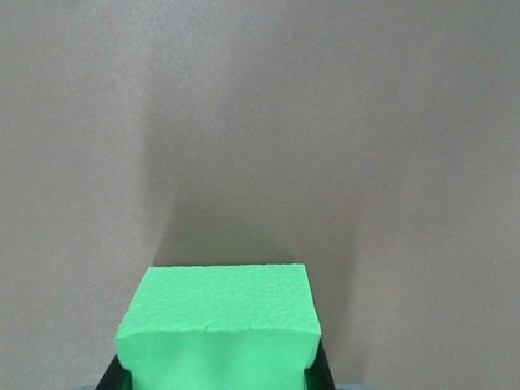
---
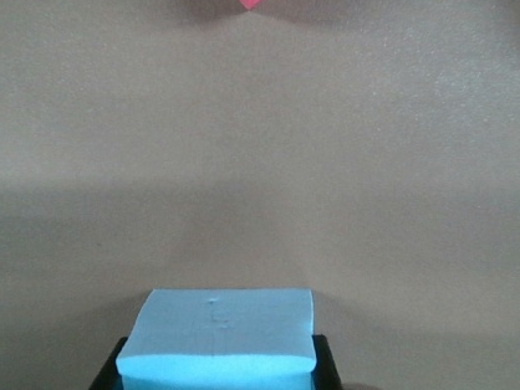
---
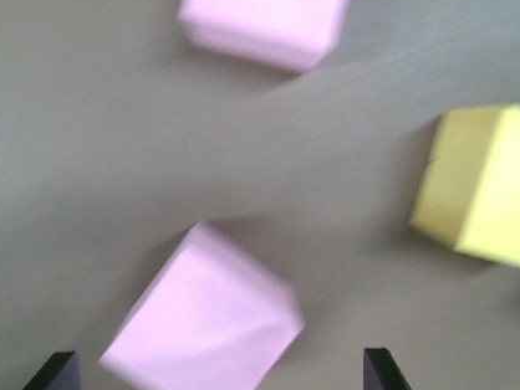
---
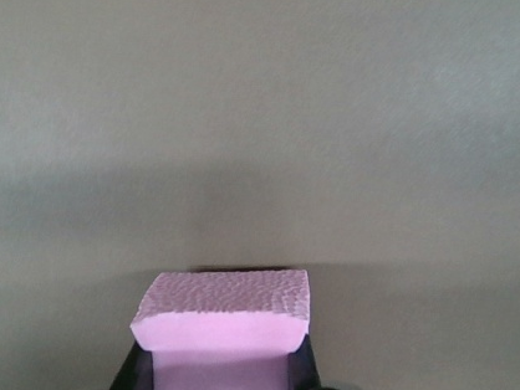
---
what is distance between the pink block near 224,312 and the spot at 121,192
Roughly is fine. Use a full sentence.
The 3D distance between the pink block near 224,312 and the spot at 121,192 comes to 0.09m.

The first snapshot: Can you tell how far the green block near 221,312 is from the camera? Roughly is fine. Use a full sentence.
Measured from the camera, the green block near 221,312 is 0.14m away.

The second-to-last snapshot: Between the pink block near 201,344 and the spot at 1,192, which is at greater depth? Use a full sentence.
Between the spot at 1,192 and the pink block near 201,344, the one that lies farther from the camera is the spot at 1,192.

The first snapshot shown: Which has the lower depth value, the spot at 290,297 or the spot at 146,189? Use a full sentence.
Of the two, the spot at 290,297 and the spot at 146,189, the one nearest the camera is the spot at 290,297.

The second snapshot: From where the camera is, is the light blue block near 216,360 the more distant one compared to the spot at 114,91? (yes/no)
no

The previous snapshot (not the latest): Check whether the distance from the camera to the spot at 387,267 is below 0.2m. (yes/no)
no

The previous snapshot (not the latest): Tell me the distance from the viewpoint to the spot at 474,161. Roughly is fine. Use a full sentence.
The spot at 474,161 sits 0.20m from the camera.

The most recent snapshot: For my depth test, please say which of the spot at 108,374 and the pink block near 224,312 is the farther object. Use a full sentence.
Of the spot at 108,374 and the pink block near 224,312, the one sitting further away is the spot at 108,374.

